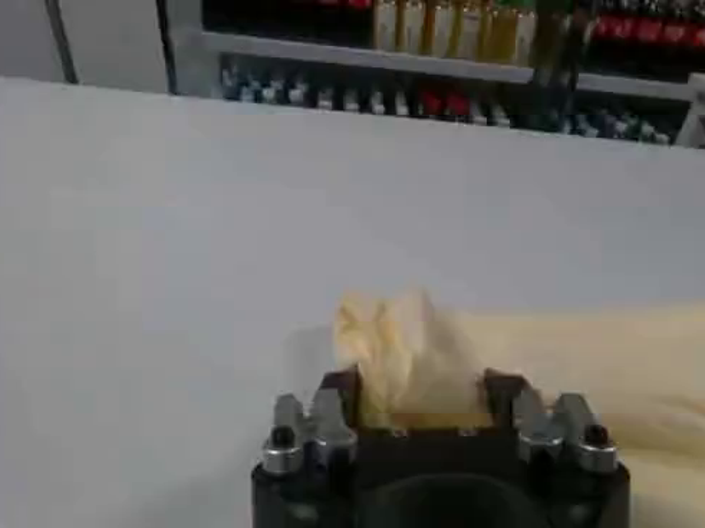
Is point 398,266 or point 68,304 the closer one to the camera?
point 68,304

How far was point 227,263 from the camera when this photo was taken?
0.296 metres

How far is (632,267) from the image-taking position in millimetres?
309

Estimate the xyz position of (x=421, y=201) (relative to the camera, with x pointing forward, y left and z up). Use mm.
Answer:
(368, -54, 49)

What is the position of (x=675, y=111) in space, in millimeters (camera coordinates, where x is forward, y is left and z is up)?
(1242, -902, 428)

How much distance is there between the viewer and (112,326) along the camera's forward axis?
24.9 centimetres

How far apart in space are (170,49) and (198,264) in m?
1.083

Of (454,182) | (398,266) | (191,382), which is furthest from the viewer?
(454,182)

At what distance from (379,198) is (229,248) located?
12.4cm

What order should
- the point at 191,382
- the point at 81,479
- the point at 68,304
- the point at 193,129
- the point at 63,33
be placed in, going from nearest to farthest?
the point at 81,479 < the point at 191,382 < the point at 68,304 < the point at 193,129 < the point at 63,33

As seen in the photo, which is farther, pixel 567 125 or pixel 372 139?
pixel 567 125

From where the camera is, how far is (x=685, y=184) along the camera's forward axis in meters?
0.422

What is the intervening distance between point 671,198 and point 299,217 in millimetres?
326

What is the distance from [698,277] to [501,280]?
0.470ft

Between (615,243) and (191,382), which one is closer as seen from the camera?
(191,382)

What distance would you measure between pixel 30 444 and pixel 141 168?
0.244 meters

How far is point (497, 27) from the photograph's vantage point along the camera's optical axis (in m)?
1.190

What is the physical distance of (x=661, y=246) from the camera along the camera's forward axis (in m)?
0.332

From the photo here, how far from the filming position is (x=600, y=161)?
0.454 m

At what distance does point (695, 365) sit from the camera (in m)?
0.238

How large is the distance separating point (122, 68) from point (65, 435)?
2.007m

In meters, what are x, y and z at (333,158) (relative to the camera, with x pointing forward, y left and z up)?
(0.423, 0.015, 0.093)

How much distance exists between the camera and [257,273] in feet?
0.948
